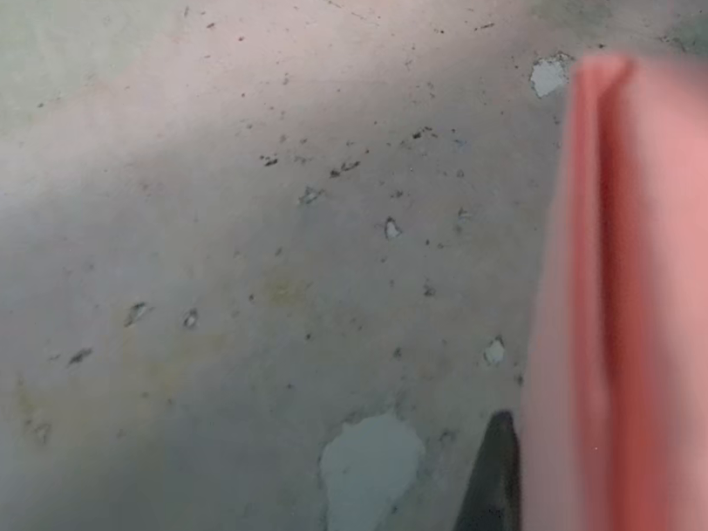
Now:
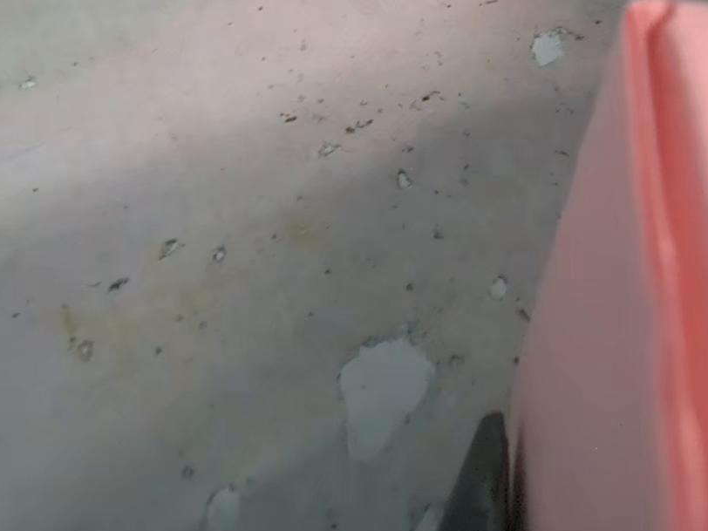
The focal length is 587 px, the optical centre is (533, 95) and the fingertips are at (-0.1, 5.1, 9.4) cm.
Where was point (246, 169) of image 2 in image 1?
[222, 220]
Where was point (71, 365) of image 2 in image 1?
[25, 452]
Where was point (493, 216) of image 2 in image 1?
[489, 269]
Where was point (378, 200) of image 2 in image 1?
[365, 252]
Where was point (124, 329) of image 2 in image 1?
[84, 408]
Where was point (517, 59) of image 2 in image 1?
[515, 90]
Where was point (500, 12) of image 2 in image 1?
[496, 38]
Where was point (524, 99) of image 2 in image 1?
[522, 135]
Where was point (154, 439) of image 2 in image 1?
out of view
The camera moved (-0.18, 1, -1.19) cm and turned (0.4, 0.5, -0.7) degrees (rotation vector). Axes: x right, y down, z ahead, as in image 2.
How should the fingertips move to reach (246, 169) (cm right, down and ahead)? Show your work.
In image 1: (222, 220)
Lens distortion: small
Without the rotation = (222, 220) rotated by (-0.4, -0.5, 0.7) degrees = (213, 221)
Shift in y = 221 - 169 = 52 px
Pixels from centre = 221 - 95 = 126 px
Depth = (focal length · move down - pixels from centre · move ahead) / shift = (587 · 1 - 126 · (-1.19)) / 52 = (587 - (-149.94)) / 52 = 736.94 / 52 = 14.2 cm
Right of the camera ≈ -6.9 cm
Down from the camera ≈ 1.6 cm
Offset = (right, down, depth) - fingertips = (-6.9, 1.6, 14.2) - (-0.1, 5.1, 9.4) = (-6.8, -3.5, 4.8) cm
Between the fingers? no
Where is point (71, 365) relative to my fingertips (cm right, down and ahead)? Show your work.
In image 1: (25, 452)
Lens distortion: small
Without the rotation = (25, 452) rotated by (-0.4, -0.5, 0.7) degrees = (9, 454)
Shift in y = 454 - 365 = 89 px
Pixels from centre = 454 - 95 = 359 px
Depth = (focal length · move down - pixels from centre · move ahead) / shift = (587 · 1 - 359 · (-1.19)) / 89 = (587 - (-427.21)) / 89 = 1014.21 / 89 = 11.4 cm
Right of the camera ≈ -9.0 cm
Down from the camera ≈ 4.8 cm
Offset = (right, down, depth) - fingertips = (-9.0, 4.8, 11.4) - (-0.1, 5.1, 9.4) = (-8.9, -0.3, 2.0) cm
Between the fingers? no
